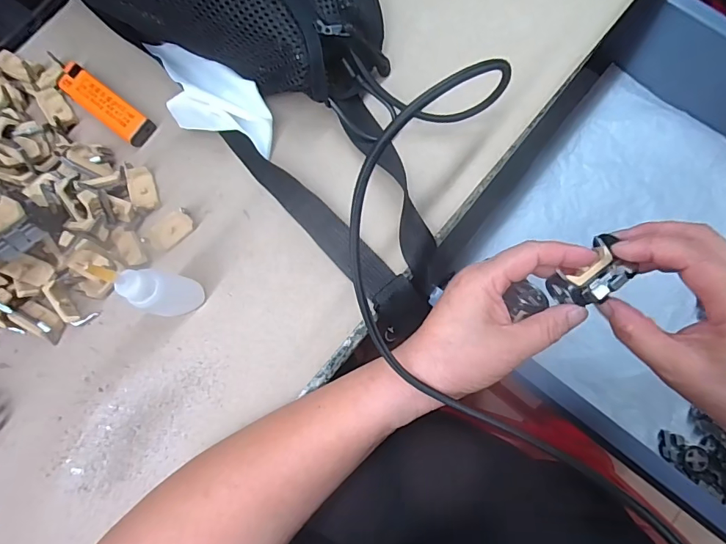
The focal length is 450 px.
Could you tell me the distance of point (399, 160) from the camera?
0.316 metres

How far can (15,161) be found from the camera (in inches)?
12.90

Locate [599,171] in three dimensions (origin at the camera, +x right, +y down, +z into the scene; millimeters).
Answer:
(296, -125, 557)

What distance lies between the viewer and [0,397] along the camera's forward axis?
0.324 meters

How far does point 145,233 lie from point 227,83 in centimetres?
12.0

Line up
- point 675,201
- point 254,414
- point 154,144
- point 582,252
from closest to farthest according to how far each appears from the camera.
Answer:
point 582,252
point 254,414
point 154,144
point 675,201

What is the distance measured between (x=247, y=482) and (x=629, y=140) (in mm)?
583

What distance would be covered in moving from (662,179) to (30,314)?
662mm

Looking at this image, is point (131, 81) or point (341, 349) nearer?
point (341, 349)

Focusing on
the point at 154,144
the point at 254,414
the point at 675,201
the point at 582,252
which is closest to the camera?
the point at 582,252

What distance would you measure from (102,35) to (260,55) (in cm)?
16.2

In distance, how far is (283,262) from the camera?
0.313 metres

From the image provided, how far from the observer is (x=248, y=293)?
312 millimetres

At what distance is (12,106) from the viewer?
1.143 ft

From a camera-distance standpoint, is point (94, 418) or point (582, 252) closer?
point (582, 252)

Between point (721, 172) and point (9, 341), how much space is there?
74.6 cm

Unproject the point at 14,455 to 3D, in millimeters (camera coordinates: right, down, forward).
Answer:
(-244, 129, 315)

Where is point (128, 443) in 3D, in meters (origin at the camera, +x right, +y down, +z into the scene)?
(-0.160, 0.117, 0.305)

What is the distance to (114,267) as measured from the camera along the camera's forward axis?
1.035 ft

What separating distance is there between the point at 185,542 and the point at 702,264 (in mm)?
301

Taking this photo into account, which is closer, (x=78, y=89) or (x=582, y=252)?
(x=582, y=252)

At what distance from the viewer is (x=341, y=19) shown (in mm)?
287

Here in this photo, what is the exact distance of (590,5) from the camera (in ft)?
1.051
